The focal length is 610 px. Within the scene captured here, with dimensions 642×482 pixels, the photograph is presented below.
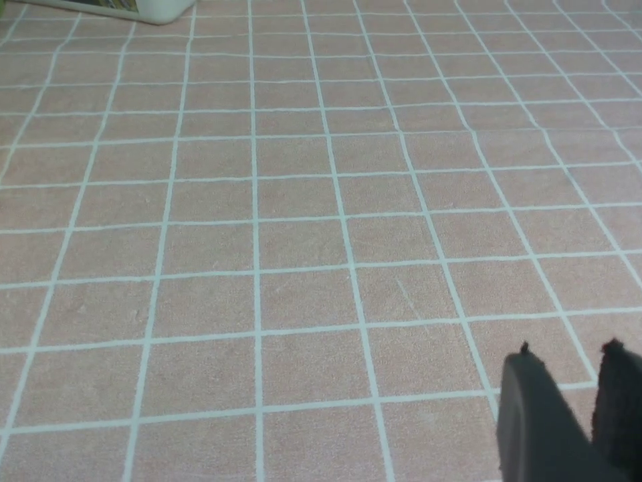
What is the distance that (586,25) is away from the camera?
547 mm

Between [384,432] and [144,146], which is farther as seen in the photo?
[144,146]

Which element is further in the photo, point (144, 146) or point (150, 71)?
point (150, 71)

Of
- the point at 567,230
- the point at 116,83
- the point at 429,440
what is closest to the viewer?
the point at 429,440

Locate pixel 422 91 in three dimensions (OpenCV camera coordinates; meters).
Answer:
(0.075, -0.111, 0.451)

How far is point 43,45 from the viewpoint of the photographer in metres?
0.49

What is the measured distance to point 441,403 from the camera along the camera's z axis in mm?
253

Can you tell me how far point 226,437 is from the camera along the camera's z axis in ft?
0.79

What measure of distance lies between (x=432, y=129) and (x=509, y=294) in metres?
0.15

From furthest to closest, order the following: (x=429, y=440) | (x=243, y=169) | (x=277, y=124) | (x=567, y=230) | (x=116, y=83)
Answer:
1. (x=116, y=83)
2. (x=277, y=124)
3. (x=243, y=169)
4. (x=567, y=230)
5. (x=429, y=440)

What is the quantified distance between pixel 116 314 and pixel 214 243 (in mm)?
63

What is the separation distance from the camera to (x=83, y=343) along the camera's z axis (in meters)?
0.27

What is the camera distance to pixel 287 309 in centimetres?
29.0

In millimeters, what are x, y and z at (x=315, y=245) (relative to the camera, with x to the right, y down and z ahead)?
(-3, 2, 324)

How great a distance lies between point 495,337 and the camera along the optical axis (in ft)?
0.92

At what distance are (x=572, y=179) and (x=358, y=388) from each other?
0.21 metres

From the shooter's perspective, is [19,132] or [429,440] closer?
[429,440]

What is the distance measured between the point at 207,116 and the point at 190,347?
0.20 meters

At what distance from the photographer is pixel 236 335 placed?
277mm

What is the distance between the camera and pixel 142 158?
37.9 cm

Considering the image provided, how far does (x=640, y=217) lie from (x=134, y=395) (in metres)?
0.29

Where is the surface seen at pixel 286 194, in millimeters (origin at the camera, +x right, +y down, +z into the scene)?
(-20, -27, 355)

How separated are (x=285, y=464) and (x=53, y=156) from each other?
0.823ft
